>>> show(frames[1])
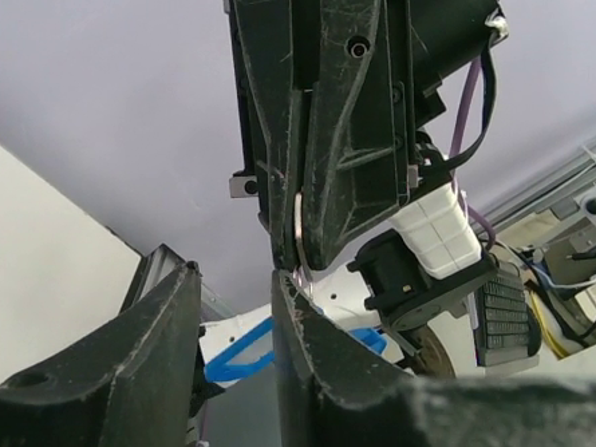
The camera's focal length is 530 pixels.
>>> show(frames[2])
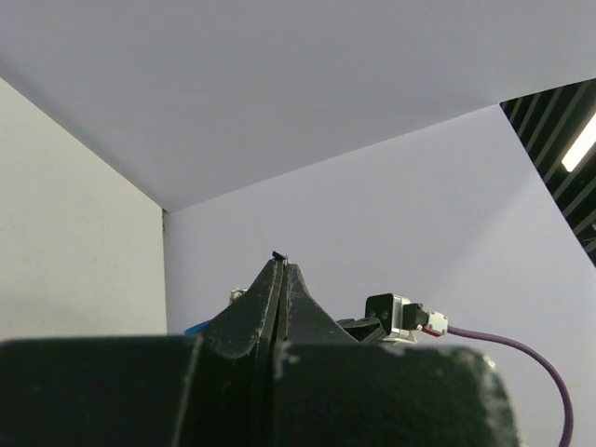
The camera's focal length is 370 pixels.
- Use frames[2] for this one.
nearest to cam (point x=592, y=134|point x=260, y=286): point x=260, y=286
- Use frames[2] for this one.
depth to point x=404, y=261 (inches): 32.7
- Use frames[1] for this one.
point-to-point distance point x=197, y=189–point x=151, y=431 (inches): 29.8
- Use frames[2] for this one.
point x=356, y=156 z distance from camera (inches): 38.8
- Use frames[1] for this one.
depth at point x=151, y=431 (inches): 3.3
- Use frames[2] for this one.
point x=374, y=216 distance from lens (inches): 35.4
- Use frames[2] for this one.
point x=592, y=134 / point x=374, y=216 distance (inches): 76.4
